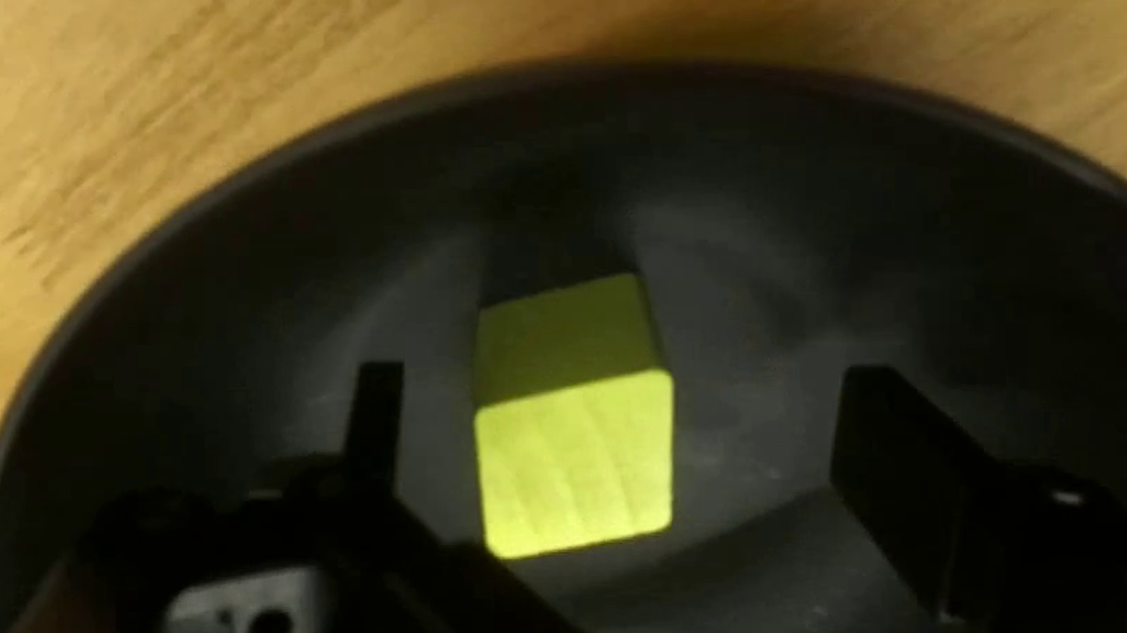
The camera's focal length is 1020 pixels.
Prompt: Measure longest side of the yellow block at (573, 463).
[A] 6.2 centimeters
[B] 2.8 centimeters
[C] 4.2 centimeters
[D] 1.9 centimeters
Response: C

Prompt: How far is the yellow block at (573, 463) from me, looking through this camera?
[A] 32.3 centimeters
[B] 48.1 centimeters
[C] 14.6 centimeters
[D] 21.7 centimeters
Response: C

Prompt: What's the minimum gripper opening that fits around the yellow block at (573, 463)?
[A] 1.7 centimeters
[B] 2.8 centimeters
[C] 4.7 centimeters
Response: B

